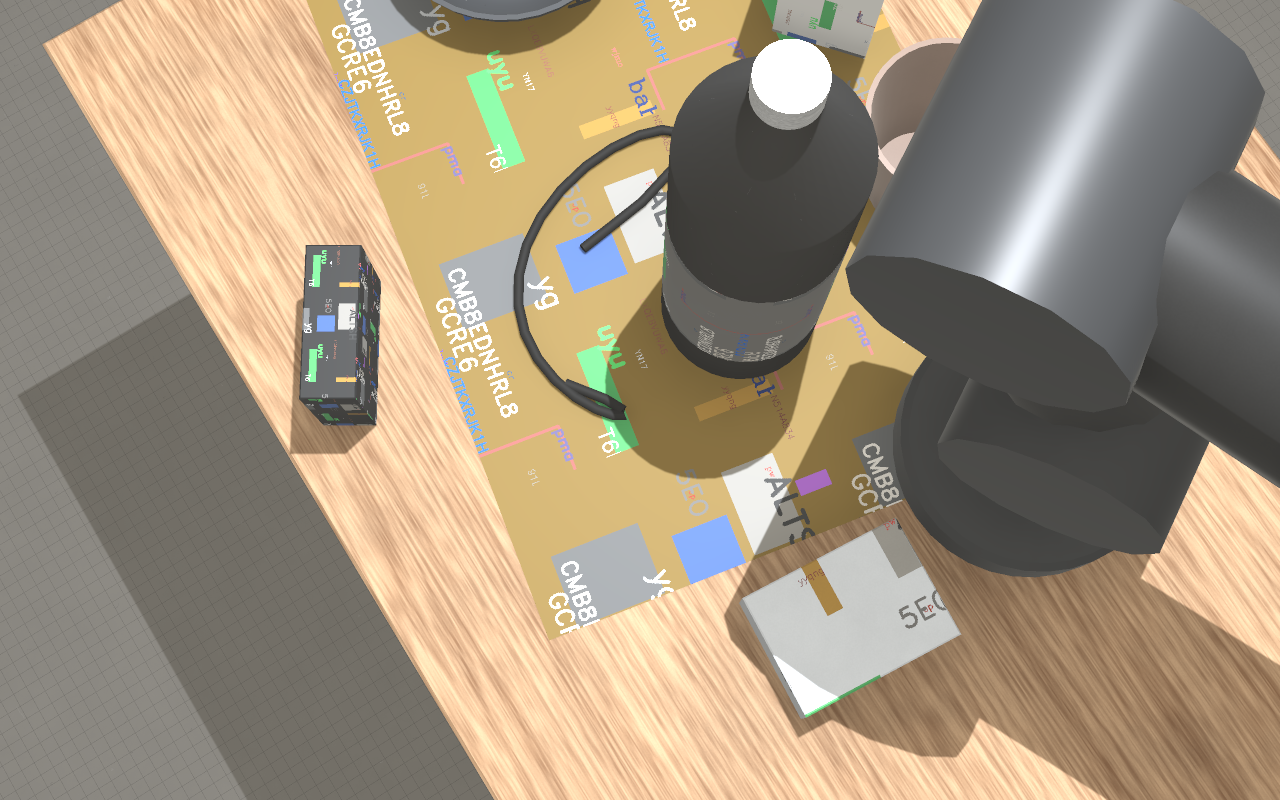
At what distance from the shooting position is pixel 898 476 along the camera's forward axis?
88.6 centimetres

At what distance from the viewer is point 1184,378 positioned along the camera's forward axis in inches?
22.07

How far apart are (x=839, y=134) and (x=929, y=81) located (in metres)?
0.253

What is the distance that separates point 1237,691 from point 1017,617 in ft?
0.399

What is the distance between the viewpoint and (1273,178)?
36.69 inches

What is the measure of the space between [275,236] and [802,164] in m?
0.388

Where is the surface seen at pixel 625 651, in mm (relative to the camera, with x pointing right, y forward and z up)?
(-8, 874, -134)

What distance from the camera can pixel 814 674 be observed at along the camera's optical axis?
843 millimetres

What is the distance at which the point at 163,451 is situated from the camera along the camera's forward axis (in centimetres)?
169.1

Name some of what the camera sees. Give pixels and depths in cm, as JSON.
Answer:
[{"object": "box", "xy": [340, 335], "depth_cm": 83.9}]

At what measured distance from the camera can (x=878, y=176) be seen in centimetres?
86.2

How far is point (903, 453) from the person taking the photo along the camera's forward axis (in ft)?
2.837

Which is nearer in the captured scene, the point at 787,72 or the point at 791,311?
the point at 787,72

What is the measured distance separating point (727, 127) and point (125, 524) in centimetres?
119.4

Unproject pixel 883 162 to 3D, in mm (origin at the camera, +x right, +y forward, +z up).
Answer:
(124, 833, 121)

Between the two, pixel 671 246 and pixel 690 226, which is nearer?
pixel 690 226

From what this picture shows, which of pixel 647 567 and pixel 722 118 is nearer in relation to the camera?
pixel 722 118

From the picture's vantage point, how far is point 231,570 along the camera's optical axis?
1.664m
